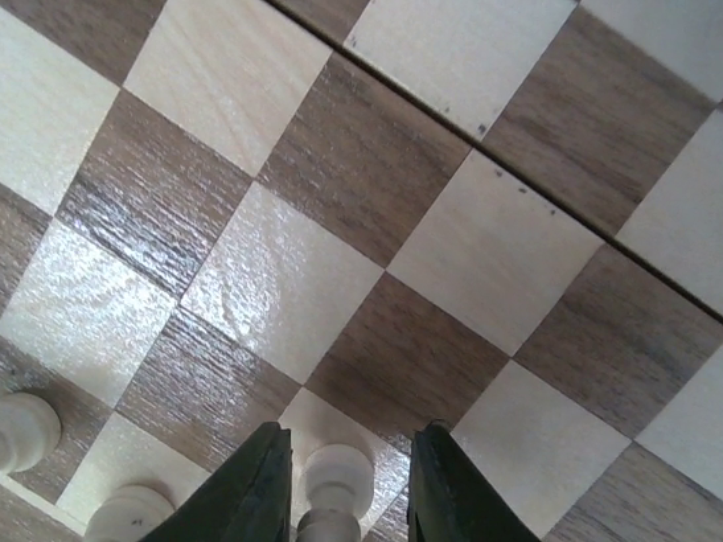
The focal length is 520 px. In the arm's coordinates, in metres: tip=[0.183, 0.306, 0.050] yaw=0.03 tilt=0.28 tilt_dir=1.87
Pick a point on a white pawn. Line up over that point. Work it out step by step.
White pawn: pixel (12, 431)
Where the gripper would land: (360, 422)
Offset right in the picture ≈ -0.071 m
Offset up in the picture ≈ -0.001 m
Picture right, in the arm's axes = (cos(yaw), sin(yaw)) = (cos(0.03), sin(0.03)) = (1.000, 0.030)
Picture up, in the arm's axes = (-sin(yaw), cos(yaw)) = (-0.030, 1.000)
Move = offset right × picture right + offset up × picture up = -0.071 × (1.000, 0.030) + (-0.001) × (-0.030, 1.000) = (-0.071, -0.003) m
Target = tip + move = (0.183, 0.306) + (-0.071, -0.003) = (0.112, 0.303) m
Distance to move = √((-0.071)² + (-0.003)²) = 0.071 m
Lined up before the move (within 0.02 m)? 0.071 ≥ 0.02, so no
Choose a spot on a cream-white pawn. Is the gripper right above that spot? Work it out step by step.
Cream-white pawn: pixel (132, 510)
Where the gripper would land: (360, 422)
Offset right in the picture ≈ -0.048 m
Offset up in the picture ≈ -0.019 m
Picture right, in the arm's axes = (cos(yaw), sin(yaw)) = (cos(0.03), sin(0.03)) = (1.000, 0.030)
Picture up, in the arm's axes = (-sin(yaw), cos(yaw)) = (-0.030, 1.000)
Move = offset right × picture right + offset up × picture up = -0.048 × (1.000, 0.030) + (-0.019) × (-0.030, 1.000) = (-0.047, -0.020) m
Target = tip + move = (0.183, 0.306) + (-0.047, -0.020) = (0.136, 0.286) m
Distance to move = √((-0.047)² + (-0.020)²) = 0.051 m
Lined up (within 0.02 m)? 0.051 ≥ 0.02, so no
